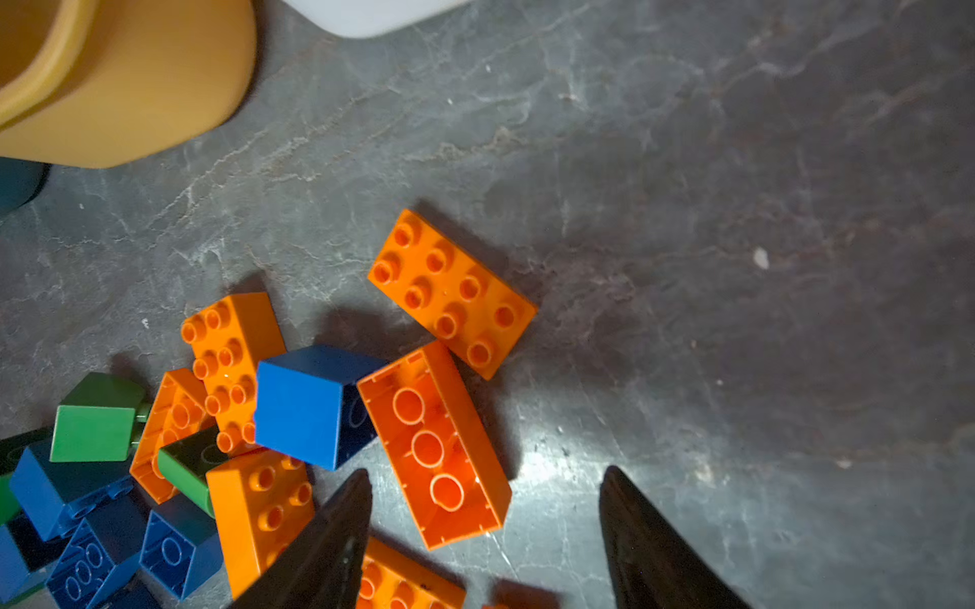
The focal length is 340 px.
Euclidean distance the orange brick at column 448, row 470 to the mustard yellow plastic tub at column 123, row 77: 6.7 inches.
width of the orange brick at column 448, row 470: 1.4 inches.
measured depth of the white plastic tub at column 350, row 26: 5.0 inches.
